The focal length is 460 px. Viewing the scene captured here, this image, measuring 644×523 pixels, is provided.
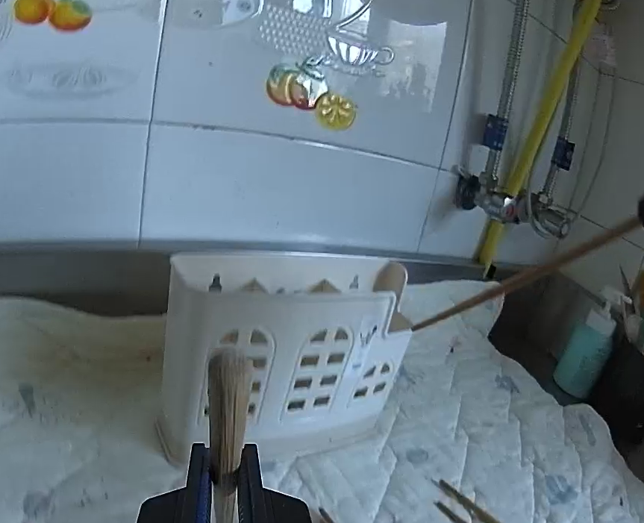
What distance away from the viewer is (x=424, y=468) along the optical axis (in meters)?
0.363

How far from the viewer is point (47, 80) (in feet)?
1.001

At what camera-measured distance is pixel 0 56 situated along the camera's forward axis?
0.276m

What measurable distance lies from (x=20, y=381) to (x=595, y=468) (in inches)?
23.11

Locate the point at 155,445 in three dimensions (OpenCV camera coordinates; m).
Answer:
(-0.122, 0.137, 0.307)

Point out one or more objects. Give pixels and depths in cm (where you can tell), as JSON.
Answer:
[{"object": "white plastic utensil holder", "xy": [289, 365], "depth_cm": 30.0}, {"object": "brown wooden chopstick", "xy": [226, 412]}]

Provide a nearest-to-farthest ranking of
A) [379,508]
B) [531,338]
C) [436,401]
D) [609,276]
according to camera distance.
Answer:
[379,508], [436,401], [609,276], [531,338]

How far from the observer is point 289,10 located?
383 millimetres

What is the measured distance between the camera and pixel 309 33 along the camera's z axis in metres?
0.401

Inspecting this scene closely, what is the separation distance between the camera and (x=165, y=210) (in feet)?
1.310

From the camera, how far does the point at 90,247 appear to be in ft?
1.185

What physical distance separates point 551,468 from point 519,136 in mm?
418

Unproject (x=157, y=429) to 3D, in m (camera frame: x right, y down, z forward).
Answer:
(-0.126, 0.129, 0.323)

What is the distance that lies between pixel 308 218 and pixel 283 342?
0.210m

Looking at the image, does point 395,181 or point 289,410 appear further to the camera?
point 395,181

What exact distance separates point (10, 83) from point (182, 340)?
0.839ft

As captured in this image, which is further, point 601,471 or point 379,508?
point 601,471

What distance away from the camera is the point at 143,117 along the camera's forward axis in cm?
35.9
